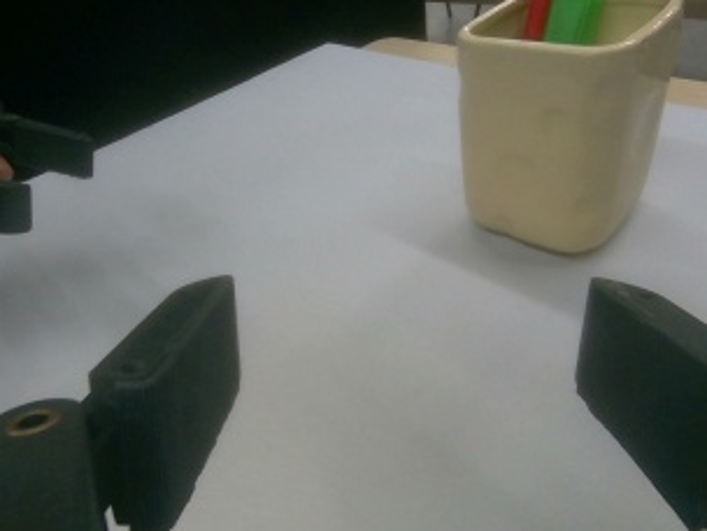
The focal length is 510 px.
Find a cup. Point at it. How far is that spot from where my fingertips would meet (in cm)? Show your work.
Where the fingertips would meet: at (402, 302), depth: about 11.2 cm
Cup: at (559, 103), depth: about 21.6 cm
Forward = object depth - fingertip depth = 21.6 - 11.2 = 10.4 cm
Right of the fingertips: about 7.6 cm
Down from the fingertips: about -7.9 cm
Straight-line distance = sqrt(forward^2 + right^2 + down^2) = sqrt(10.4^2 + 7.6^2 + (-7.9)^2) = 15.1 cm
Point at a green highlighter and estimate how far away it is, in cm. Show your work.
Location: (573, 22)
Edge pixels: (550, 18), (598, 18)
Apparent size = 598 - 550 = 48 px
True size: about 2.3 cm
Distance from the camera = focal length * true size / apparent size = 510 * 2.3 / 48 = 24.4 cm
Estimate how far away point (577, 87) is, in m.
0.207
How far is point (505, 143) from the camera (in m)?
0.246
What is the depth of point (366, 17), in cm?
134.9
